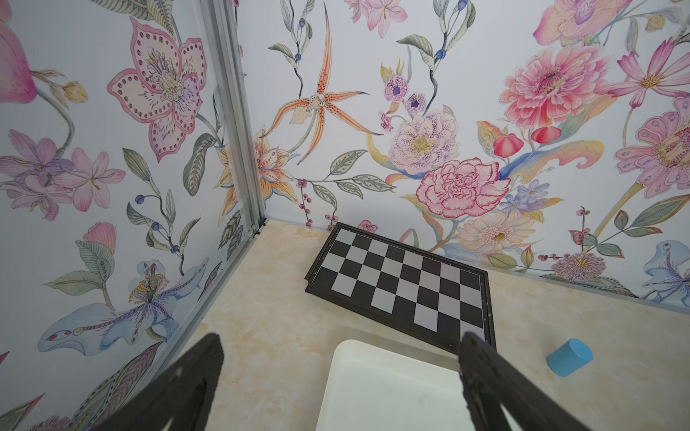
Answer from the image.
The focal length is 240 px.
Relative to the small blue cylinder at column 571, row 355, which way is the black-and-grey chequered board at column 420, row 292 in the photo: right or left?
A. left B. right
A
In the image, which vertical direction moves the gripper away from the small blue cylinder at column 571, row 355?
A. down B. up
B
